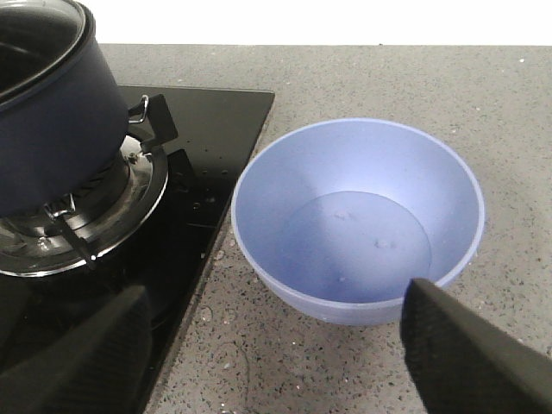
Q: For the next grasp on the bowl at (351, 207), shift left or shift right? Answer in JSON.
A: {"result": "right"}
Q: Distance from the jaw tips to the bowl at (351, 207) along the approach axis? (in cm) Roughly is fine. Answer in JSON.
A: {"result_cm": 21}
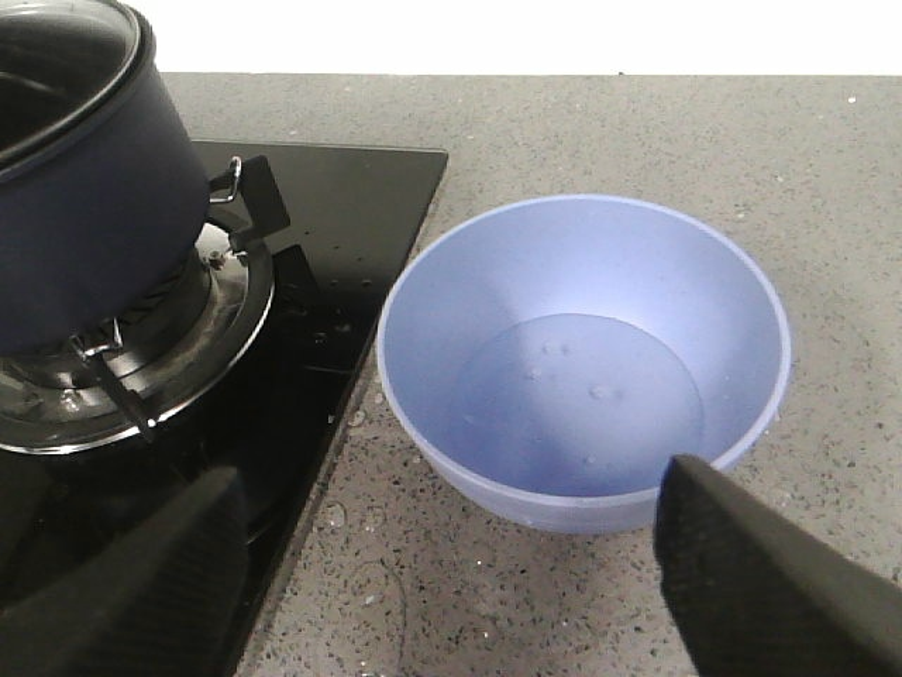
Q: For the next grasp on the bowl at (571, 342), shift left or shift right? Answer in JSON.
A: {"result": "right"}
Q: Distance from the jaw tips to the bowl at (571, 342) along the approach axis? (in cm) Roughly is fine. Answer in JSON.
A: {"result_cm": 20}
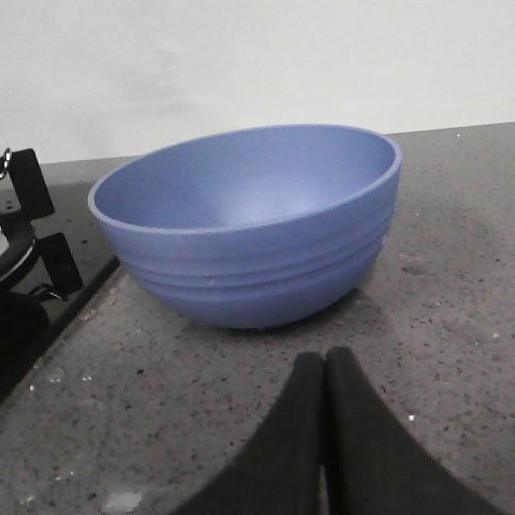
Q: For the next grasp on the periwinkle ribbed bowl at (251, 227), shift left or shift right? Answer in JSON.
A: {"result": "left"}
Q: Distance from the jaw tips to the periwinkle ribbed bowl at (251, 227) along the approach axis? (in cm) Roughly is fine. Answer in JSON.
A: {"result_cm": 9}
